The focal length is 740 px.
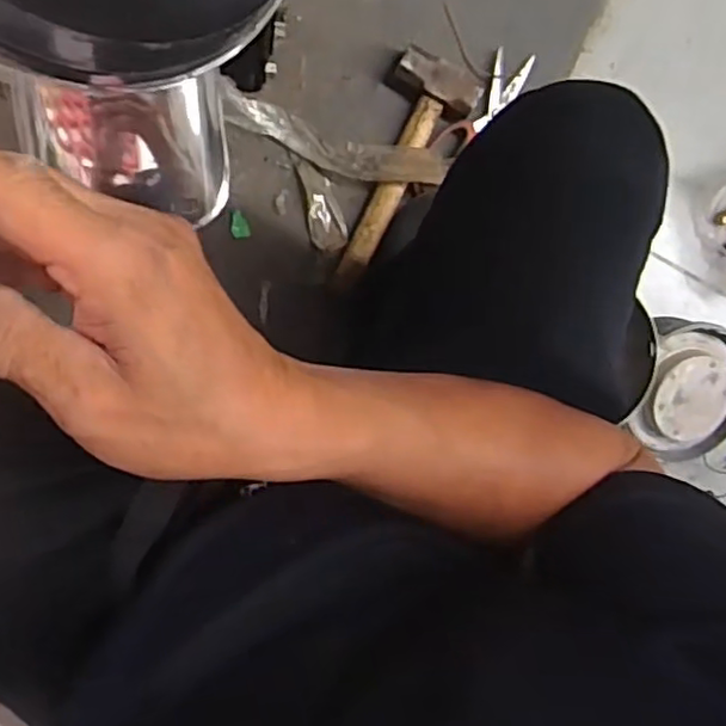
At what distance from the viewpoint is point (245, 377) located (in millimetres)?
257

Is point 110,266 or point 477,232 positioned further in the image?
point 477,232

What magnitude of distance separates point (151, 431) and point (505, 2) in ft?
2.77

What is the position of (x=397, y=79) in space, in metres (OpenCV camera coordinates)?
(0.041, -0.340, 0.890)

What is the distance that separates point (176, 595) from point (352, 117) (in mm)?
666

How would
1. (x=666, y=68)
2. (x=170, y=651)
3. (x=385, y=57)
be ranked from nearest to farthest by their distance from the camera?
(x=170, y=651)
(x=385, y=57)
(x=666, y=68)

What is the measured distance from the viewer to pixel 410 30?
0.90 meters

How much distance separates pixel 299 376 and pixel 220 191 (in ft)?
0.65

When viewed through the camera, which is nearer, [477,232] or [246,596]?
[246,596]

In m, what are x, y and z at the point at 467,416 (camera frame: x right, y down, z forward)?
(0.049, 0.025, 0.349)

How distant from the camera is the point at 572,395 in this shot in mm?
509

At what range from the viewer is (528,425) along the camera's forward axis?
14.60 inches

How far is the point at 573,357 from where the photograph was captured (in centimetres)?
50.9

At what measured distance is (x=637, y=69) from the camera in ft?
3.21

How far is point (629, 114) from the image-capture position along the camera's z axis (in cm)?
47.6

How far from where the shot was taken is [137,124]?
0.44m

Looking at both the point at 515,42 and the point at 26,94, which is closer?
the point at 26,94

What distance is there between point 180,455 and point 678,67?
97.6cm

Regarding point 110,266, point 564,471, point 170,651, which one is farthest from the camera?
point 564,471

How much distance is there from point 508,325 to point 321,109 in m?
0.47

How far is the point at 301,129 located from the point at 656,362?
0.52 meters

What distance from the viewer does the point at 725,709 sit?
24.2 cm

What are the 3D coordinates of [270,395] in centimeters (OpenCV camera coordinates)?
(-3.3, 1.2, 26.6)
